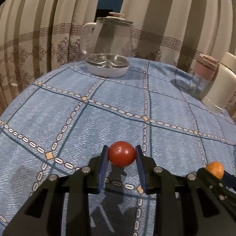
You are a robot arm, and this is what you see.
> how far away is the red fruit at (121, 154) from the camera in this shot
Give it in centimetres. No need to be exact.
11 centimetres
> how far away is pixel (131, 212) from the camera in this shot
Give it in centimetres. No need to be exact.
9 centimetres
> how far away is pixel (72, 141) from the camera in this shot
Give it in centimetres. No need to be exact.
15 centimetres
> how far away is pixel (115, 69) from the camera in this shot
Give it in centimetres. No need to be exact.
32 centimetres
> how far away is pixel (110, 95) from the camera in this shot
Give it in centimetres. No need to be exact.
24 centimetres
